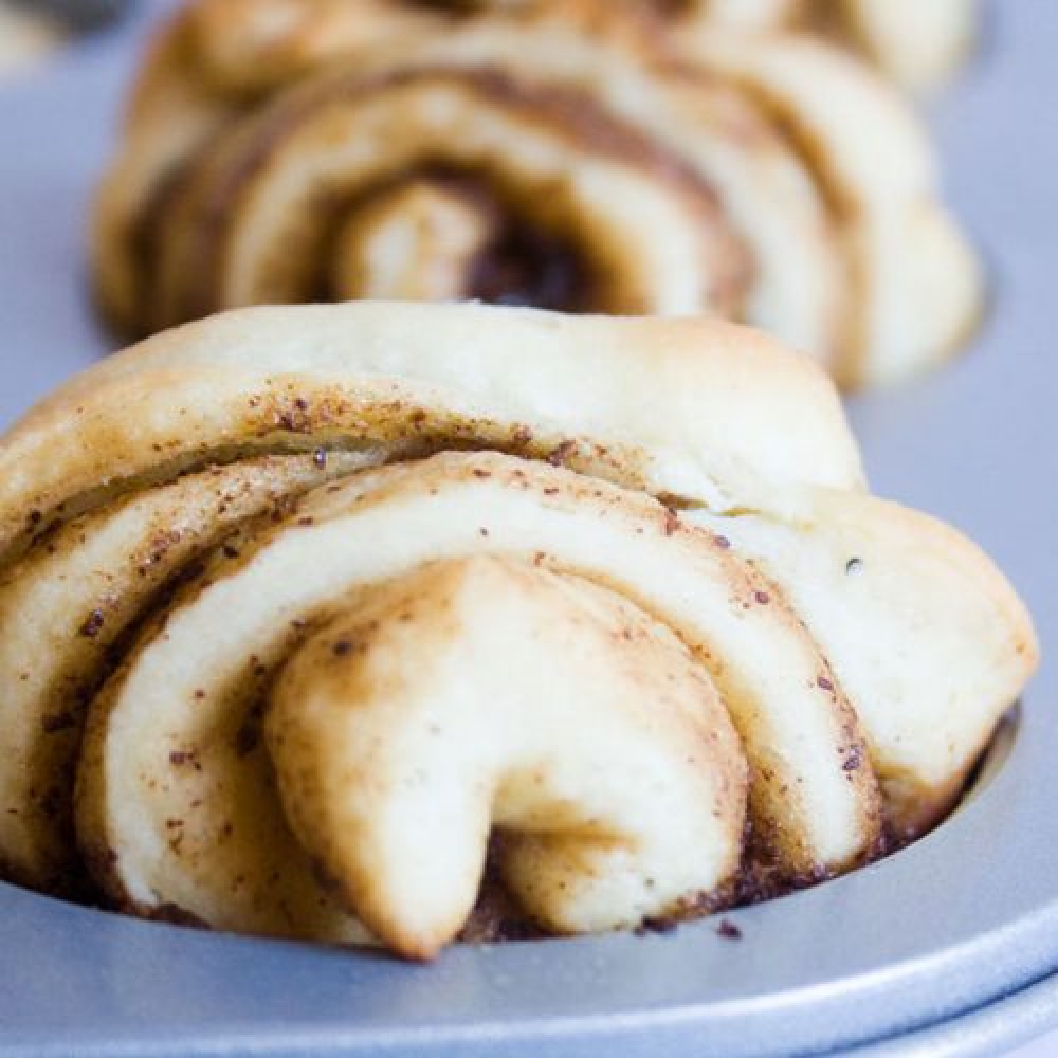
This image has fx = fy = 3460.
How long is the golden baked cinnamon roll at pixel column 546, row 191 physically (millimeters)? 73mm
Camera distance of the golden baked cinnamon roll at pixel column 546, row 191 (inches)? 11.6in
